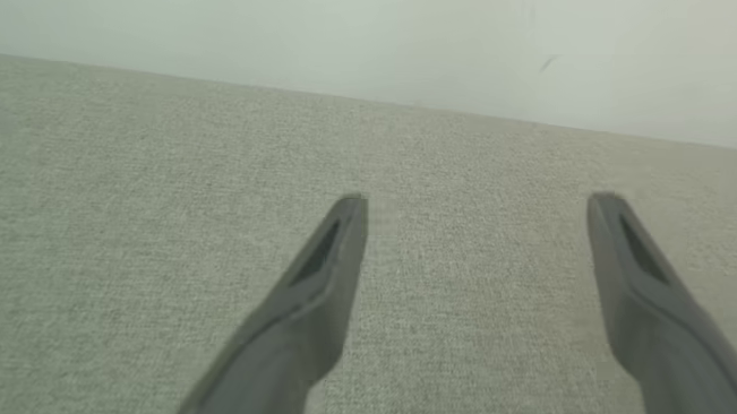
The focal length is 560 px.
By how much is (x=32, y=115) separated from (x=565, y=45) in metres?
0.447

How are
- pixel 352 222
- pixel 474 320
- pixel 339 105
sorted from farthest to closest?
1. pixel 339 105
2. pixel 474 320
3. pixel 352 222

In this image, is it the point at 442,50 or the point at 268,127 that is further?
the point at 442,50

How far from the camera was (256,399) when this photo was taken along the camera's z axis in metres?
0.069

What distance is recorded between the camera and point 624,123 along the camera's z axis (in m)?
0.579

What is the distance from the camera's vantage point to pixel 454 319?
0.203 metres

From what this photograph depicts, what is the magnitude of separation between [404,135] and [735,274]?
0.657 ft

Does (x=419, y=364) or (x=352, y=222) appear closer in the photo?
(x=352, y=222)

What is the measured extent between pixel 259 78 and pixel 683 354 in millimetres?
509

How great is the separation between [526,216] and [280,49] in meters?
0.334

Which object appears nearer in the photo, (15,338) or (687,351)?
(687,351)

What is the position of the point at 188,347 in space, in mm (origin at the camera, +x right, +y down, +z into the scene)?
(-55, 44, 184)

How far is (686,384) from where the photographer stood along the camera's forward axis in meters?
0.062

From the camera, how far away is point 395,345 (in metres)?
0.191

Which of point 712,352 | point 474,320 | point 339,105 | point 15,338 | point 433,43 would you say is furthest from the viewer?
point 433,43

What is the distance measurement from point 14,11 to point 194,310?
0.426 m

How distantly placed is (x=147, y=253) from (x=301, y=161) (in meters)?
0.092

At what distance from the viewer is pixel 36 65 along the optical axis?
14.11 inches

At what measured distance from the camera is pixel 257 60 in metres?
0.526

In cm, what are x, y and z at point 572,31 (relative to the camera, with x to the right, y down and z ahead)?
(20.5, -17.8, 52.2)

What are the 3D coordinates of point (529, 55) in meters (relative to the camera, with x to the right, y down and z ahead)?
(0.163, -0.154, 0.533)

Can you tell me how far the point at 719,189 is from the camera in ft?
1.098

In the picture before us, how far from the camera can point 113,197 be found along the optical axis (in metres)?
0.242
